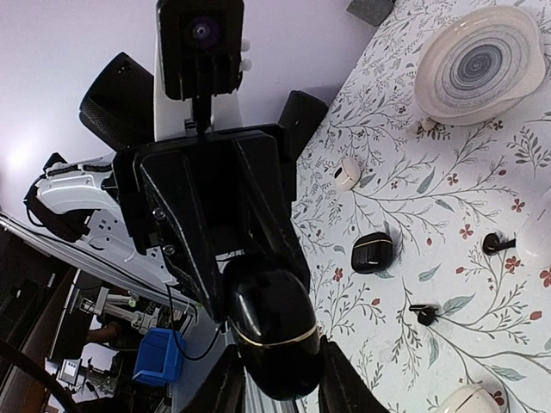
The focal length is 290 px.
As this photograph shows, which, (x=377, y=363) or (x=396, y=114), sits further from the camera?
(x=396, y=114)

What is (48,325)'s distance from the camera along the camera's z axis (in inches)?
138.49

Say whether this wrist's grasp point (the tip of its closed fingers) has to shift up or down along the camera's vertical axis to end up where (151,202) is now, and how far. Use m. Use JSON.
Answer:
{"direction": "up", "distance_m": 0.053}

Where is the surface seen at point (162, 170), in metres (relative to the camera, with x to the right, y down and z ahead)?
(-0.050, -0.015, 0.121)

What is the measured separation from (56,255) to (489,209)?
0.96 m

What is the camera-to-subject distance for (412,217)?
0.967 ft

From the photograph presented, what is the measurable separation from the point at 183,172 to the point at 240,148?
30 mm

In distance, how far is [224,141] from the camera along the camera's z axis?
0.14m

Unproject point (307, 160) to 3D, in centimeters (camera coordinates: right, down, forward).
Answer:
(6.5, -9.3, 61.2)

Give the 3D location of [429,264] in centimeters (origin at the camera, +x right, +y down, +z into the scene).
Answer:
(14.4, 5.7, 24.9)

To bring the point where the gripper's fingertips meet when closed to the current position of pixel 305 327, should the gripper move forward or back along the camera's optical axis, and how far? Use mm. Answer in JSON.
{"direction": "back", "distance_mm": 18}

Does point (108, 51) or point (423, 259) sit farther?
point (108, 51)

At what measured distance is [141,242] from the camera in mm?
158

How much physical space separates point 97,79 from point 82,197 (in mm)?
189

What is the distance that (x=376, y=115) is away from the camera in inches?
17.45

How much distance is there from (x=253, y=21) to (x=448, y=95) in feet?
1.62

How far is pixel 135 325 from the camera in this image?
1.24m

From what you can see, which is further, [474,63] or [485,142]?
[474,63]

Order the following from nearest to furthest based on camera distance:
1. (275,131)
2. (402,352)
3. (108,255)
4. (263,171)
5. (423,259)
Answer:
(263,171), (275,131), (402,352), (423,259), (108,255)

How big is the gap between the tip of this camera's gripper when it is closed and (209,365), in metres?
0.60

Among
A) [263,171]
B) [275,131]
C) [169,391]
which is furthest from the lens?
[169,391]

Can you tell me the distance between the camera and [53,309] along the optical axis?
11.814ft

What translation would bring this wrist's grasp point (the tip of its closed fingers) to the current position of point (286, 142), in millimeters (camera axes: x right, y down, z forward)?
(4, -89, 76)

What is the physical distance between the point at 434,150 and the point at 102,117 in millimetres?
330

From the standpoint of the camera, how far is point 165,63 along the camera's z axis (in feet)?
0.35

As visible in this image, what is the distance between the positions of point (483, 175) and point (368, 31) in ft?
1.96

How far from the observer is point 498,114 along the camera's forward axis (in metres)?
0.22
